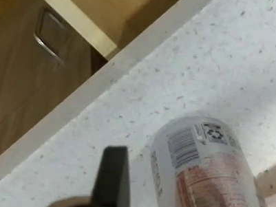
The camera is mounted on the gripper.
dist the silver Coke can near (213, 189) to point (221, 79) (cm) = 7.4
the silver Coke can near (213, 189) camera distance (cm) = 24.3
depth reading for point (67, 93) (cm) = 42.5
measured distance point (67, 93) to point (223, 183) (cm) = 21.1
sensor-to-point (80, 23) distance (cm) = 35.2
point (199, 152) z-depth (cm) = 26.6
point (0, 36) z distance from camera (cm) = 88.2
